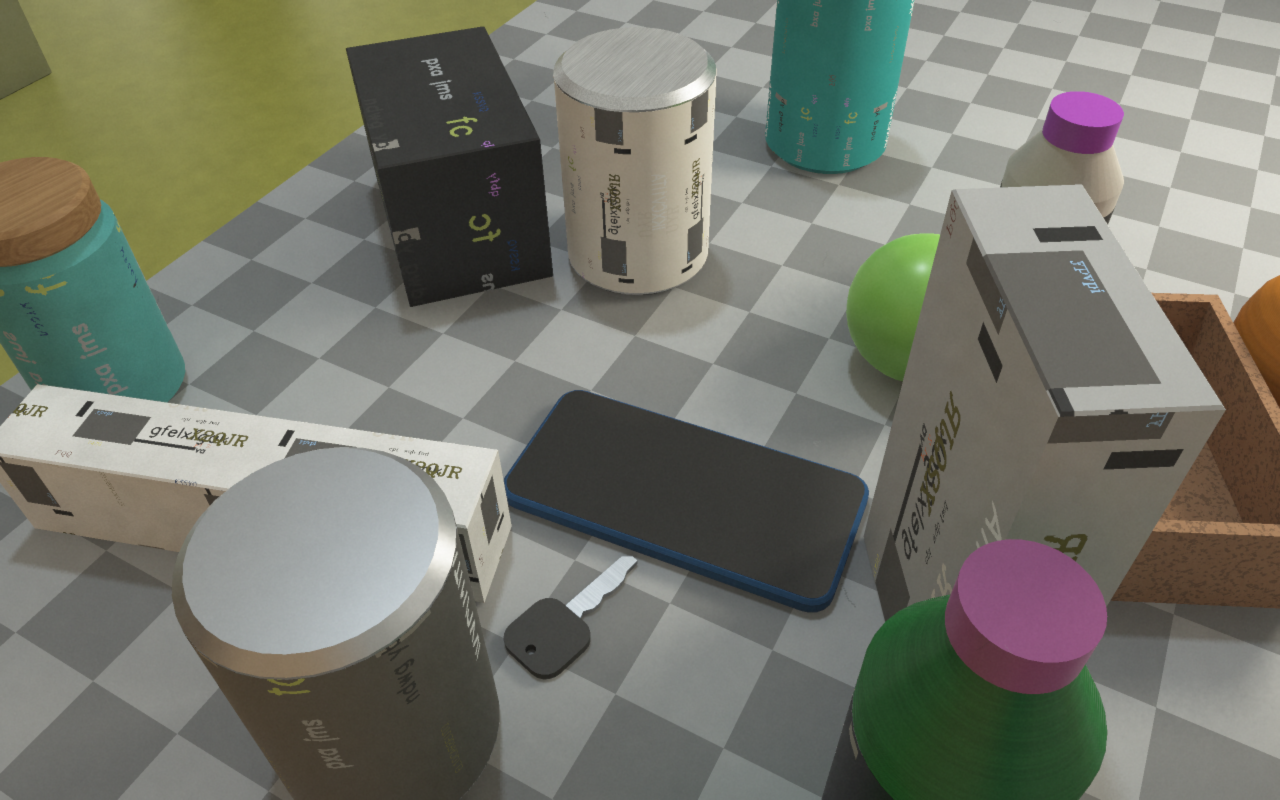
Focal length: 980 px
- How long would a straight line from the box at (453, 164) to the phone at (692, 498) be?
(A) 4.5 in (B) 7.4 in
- B
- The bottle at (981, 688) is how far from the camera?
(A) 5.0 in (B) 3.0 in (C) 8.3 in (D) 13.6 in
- C
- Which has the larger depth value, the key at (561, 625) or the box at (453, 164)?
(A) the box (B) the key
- A
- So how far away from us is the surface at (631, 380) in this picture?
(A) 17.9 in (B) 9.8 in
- A
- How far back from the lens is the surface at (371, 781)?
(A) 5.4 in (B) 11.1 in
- B
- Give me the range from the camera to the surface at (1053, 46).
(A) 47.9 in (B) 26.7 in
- B
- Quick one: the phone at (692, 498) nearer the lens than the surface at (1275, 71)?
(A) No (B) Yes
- B
